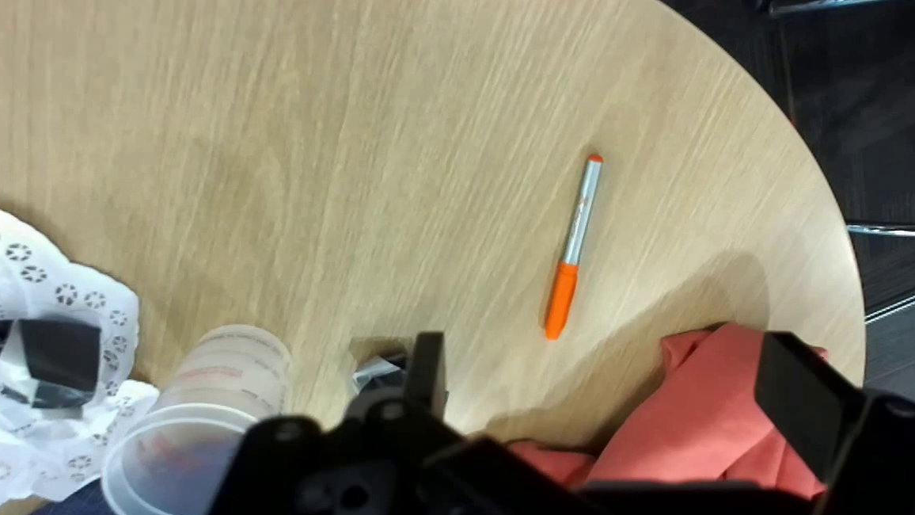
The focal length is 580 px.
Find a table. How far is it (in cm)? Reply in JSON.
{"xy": [312, 159], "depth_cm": 34.9}
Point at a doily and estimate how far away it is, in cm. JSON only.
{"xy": [39, 286], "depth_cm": 35.3}
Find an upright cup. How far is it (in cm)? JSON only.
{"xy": [218, 383], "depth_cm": 32.9}
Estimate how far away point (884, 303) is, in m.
1.55
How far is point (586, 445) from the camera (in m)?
0.49
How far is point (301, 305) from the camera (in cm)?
39.2
